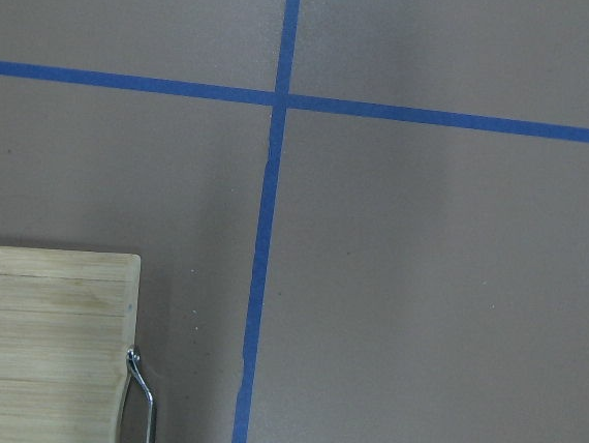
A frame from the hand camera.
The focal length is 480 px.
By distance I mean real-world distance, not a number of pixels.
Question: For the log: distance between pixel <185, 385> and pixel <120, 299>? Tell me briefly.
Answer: About 3.0 inches, straight-line.

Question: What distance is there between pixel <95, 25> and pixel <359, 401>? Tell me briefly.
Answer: Close to 13.1 inches.

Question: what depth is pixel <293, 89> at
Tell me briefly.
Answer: Approximately 13.9 inches.

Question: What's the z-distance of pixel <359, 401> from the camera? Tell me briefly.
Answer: 13.3 inches, roughly.

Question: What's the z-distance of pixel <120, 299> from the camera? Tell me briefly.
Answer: Roughly 12.6 inches from the viewpoint.

